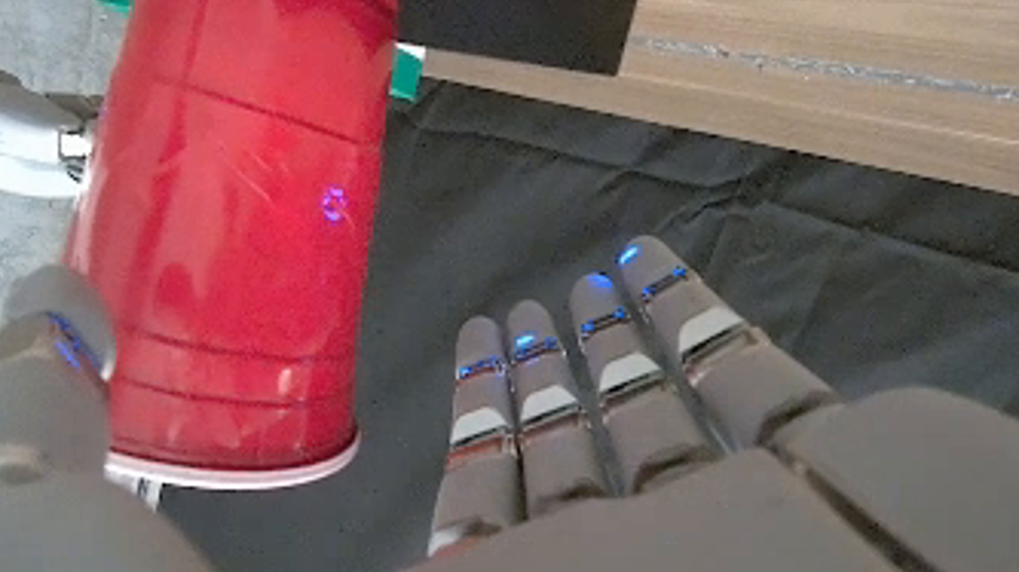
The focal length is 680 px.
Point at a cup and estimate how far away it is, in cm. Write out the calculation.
Position in the image: (234, 206)
Opposite edges: (91, 184), (374, 212)
Span in the image = sqrt((374 - 91)**2 + (212 - 184)**2) = 284 px
True span ~ 6.8 cm
Depth = focal length * true span / span in the image = 680 * 6.8 / 284 = 16.3 cm
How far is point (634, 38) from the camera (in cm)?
45.1
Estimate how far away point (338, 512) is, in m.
0.992
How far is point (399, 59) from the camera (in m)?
0.376
